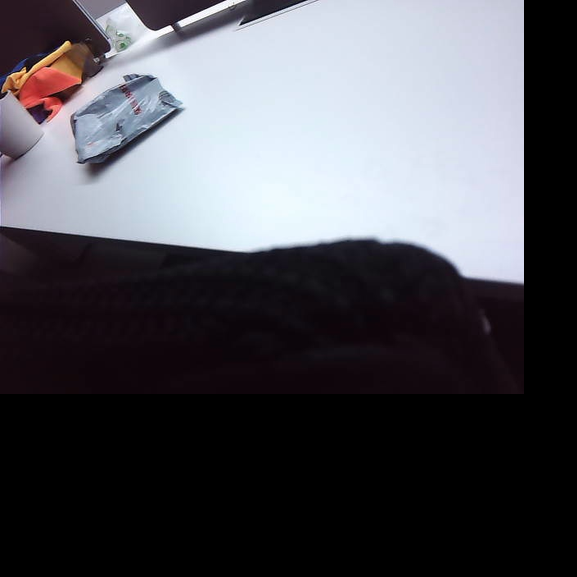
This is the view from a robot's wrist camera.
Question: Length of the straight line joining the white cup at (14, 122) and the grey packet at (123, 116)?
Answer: 581 millimetres

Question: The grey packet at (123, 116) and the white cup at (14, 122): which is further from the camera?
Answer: The white cup

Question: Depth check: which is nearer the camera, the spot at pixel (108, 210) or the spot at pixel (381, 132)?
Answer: The spot at pixel (381, 132)

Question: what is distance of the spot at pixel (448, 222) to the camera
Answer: 305 millimetres

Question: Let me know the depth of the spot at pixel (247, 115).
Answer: 595 millimetres

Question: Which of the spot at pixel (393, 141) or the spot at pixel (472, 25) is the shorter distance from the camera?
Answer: The spot at pixel (393, 141)

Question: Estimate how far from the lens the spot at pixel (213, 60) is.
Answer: 852 millimetres

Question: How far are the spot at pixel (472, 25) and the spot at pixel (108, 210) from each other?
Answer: 588 millimetres

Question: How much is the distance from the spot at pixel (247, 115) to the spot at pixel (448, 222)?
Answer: 371 millimetres

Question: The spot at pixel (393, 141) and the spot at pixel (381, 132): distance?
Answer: 22 millimetres

